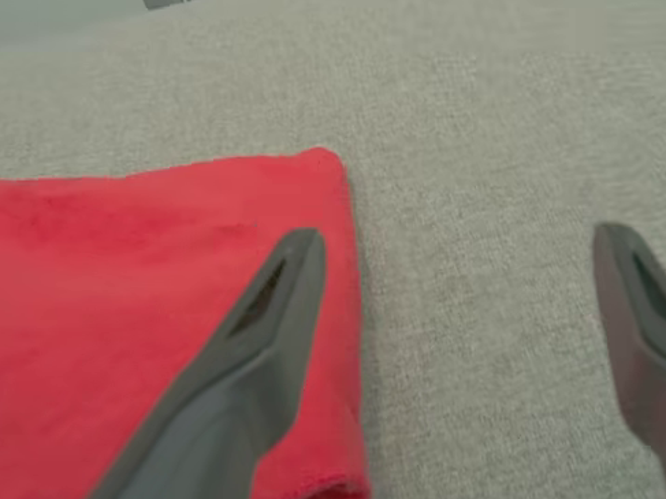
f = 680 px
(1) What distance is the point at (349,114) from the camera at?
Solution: The camera sees the point at (349,114) at a depth of 293 mm.
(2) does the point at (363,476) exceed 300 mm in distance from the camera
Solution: No
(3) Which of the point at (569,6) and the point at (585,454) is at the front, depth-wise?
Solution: The point at (569,6) and the point at (585,454) differ in depth, and the closer of them is the point at (585,454).
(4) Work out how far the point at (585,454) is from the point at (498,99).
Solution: Taking depth into account, the point at (585,454) and the point at (498,99) are 159 mm apart.
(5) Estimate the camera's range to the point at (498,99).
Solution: The depth of the point at (498,99) is 279 mm.
